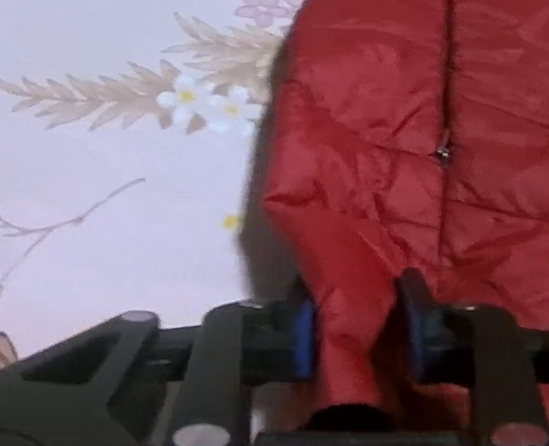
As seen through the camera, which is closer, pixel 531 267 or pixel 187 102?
pixel 531 267

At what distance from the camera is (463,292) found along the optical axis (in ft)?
0.495

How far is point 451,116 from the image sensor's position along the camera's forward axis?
18.5 centimetres

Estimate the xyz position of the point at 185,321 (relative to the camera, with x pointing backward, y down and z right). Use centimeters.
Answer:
(-15.0, 2.8, -2.5)

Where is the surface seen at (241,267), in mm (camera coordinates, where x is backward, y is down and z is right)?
(-160, 13, -10)

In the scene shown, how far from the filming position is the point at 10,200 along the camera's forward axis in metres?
0.162

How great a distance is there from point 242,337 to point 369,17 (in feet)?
0.501

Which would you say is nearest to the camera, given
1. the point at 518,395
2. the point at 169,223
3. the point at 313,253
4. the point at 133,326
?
the point at 518,395

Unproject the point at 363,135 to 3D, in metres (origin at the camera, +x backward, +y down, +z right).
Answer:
(-0.175, -0.029, 0.029)

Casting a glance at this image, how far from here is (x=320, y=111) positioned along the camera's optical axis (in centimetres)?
17.4

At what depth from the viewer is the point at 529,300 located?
0.479 ft

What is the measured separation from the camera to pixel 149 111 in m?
0.185

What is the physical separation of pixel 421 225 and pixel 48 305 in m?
0.116

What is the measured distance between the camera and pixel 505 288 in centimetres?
14.9

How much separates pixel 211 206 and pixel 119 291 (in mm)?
39

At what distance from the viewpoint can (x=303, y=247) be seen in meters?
0.139

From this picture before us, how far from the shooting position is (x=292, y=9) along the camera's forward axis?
0.711 ft

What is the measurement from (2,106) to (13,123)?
0.41 inches

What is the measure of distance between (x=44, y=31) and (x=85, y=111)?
50mm

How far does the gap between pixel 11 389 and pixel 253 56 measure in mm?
160

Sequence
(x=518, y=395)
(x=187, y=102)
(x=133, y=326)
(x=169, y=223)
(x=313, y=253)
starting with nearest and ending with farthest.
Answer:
(x=518, y=395)
(x=133, y=326)
(x=313, y=253)
(x=169, y=223)
(x=187, y=102)

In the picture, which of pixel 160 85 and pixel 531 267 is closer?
pixel 531 267
